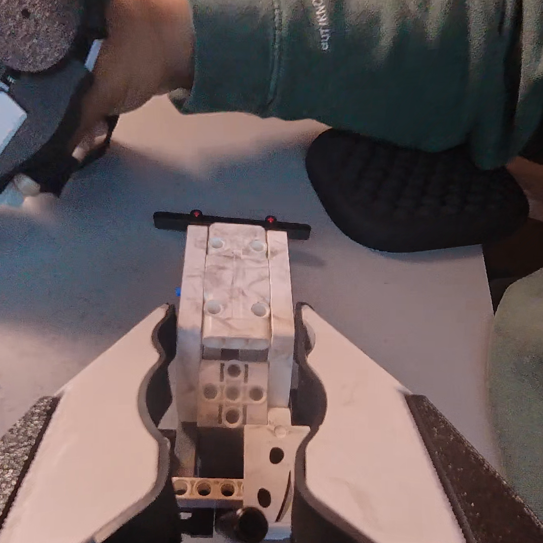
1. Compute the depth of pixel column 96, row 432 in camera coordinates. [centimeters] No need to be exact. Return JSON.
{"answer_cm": 8}
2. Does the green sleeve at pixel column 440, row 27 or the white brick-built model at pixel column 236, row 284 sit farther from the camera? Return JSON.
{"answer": "green sleeve"}
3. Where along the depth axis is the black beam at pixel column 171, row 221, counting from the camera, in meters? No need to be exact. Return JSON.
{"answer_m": 0.27}
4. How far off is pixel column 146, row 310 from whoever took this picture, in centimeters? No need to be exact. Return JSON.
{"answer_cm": 24}
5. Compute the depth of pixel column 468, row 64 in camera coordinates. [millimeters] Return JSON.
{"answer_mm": 319}
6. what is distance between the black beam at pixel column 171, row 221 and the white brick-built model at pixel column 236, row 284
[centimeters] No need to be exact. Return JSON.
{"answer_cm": 14}
